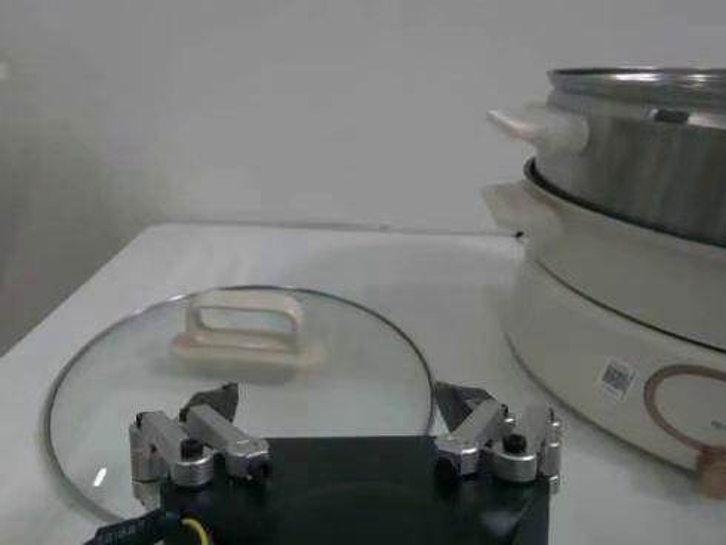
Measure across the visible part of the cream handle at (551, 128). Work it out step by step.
Real size ≈ 5.2 cm
Endpoints: (498, 128), (588, 128)
Apparent size = 588 − 498 = 90 px
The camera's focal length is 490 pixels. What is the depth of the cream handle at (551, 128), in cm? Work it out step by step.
Depth = focal length × real size / apparent size = 490 × 5.2 / 90 = 28.3 cm
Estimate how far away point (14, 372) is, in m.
0.382
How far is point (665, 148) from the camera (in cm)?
24.5
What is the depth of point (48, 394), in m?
0.359
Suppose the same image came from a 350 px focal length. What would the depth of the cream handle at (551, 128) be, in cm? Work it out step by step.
Depth = focal length × real size / apparent size = 350 × 5.2 / 90 = 20.2 cm
